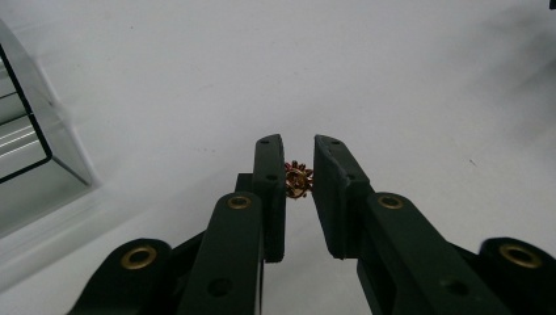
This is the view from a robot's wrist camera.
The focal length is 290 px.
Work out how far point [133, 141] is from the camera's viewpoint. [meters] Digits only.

0.162

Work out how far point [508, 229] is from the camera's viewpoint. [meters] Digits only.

0.164

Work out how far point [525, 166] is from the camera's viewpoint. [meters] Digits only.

0.186

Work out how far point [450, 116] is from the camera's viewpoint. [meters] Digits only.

0.197

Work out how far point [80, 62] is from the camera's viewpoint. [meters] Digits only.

0.183

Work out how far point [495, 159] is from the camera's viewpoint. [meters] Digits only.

0.186

